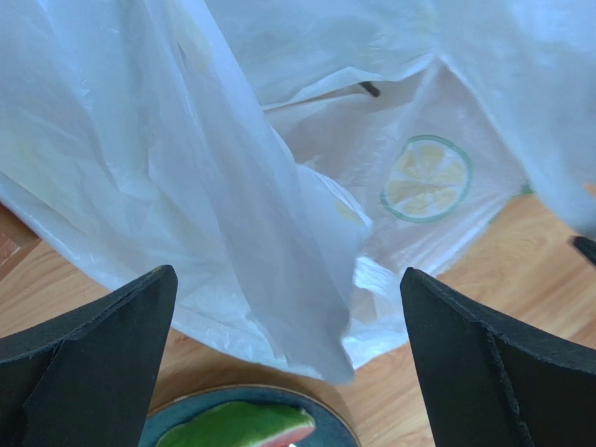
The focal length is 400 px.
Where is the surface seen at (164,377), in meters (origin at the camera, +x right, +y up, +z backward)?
(-0.093, -0.107, -0.277)

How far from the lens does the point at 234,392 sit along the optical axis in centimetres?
26.4

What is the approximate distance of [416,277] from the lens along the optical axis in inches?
5.27

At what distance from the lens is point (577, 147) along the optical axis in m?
0.219

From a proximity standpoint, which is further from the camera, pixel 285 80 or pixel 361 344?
pixel 361 344

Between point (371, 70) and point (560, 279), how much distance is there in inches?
10.26

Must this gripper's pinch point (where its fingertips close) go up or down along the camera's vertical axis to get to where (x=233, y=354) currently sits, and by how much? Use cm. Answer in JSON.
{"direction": "down", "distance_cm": 6.6}

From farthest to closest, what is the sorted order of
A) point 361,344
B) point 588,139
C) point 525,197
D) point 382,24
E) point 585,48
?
1. point 525,197
2. point 361,344
3. point 382,24
4. point 588,139
5. point 585,48

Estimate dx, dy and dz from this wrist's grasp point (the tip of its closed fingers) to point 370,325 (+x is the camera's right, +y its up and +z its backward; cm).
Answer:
(5.4, -5.1, -13.1)

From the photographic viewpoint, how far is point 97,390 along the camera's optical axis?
88 millimetres

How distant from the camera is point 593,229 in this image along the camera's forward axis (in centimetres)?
23.8

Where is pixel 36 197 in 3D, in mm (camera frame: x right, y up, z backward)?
(-142, 14, -214)

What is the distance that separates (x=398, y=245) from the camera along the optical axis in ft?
0.977

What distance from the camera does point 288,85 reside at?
0.247 meters

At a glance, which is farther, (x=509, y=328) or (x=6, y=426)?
(x=509, y=328)

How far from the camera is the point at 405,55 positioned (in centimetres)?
24.7

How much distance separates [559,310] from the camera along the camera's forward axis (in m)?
0.364

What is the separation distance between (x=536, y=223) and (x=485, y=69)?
0.182 m

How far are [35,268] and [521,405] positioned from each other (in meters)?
0.266

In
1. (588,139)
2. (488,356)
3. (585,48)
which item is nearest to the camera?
(488,356)

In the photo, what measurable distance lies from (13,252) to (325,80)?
0.644ft

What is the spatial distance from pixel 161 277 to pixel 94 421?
51 mm

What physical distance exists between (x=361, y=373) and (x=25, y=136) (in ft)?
0.901

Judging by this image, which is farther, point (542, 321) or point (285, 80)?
point (542, 321)

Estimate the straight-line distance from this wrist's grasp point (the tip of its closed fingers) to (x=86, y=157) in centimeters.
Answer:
13.0

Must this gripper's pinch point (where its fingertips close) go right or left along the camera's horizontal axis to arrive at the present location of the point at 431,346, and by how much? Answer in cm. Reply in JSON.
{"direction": "right", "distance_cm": 4.3}

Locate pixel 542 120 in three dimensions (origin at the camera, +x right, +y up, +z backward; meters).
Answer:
(0.129, 0.055, -0.214)
